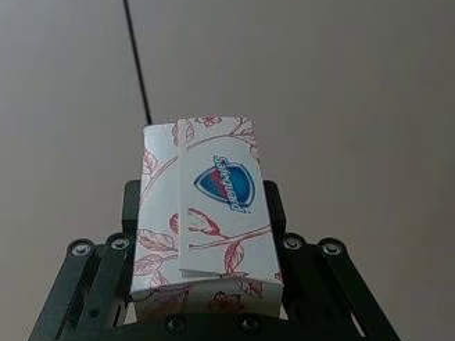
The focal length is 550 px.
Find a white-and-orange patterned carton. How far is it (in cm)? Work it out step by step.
Position in the image: (204, 240)
Edges: (139, 218), (268, 214)
Size in the image = sqrt((268 - 139)^2 + (218 - 214)^2) = 129 px
Actual size ≈ 3.4 cm
Depth = focal length * actual size / size in the image = 550 * 3.4 / 129 = 14.5 cm
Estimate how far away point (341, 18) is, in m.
0.465
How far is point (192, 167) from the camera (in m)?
0.153
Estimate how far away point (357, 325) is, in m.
0.137
